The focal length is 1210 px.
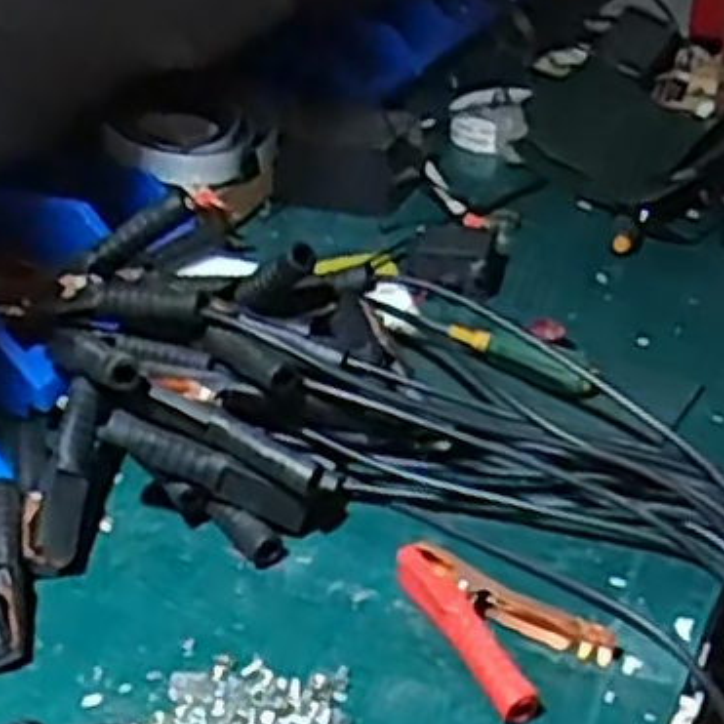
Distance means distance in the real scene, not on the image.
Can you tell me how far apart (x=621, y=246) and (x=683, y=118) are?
279mm

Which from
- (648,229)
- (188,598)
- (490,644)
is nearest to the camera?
(490,644)

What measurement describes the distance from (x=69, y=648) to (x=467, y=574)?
240 millimetres

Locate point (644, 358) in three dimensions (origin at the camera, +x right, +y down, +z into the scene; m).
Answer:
(0.218, -0.002, 0.932)

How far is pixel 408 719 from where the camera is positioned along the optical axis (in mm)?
648

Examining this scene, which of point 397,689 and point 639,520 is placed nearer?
point 397,689

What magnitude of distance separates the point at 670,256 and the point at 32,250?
0.566 metres

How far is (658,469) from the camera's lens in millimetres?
789

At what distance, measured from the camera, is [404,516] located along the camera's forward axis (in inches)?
31.02

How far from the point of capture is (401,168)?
118.1 centimetres

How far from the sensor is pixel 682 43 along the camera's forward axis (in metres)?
1.548

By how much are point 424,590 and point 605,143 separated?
68.6cm

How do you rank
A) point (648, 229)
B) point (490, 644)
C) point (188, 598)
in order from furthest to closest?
point (648, 229)
point (188, 598)
point (490, 644)

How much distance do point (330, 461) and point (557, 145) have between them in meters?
0.572

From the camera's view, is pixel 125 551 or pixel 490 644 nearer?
pixel 490 644

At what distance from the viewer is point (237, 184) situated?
3.590 feet

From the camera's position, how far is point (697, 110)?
1.346m

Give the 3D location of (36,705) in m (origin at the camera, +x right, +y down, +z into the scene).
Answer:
(-0.183, 0.193, 0.663)

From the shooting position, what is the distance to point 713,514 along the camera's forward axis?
766 mm

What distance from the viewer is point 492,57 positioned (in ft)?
4.890

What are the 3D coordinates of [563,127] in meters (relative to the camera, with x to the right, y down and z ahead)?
(0.207, -0.237, 1.274)

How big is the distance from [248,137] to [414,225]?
0.169 metres

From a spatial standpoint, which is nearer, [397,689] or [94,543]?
[397,689]
